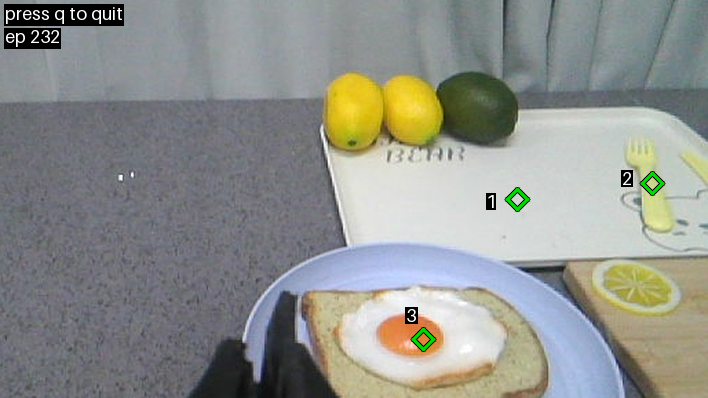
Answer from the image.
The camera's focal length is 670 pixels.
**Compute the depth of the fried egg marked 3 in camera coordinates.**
Its depth is about 0.418 meters.

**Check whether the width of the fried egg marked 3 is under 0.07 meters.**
No.

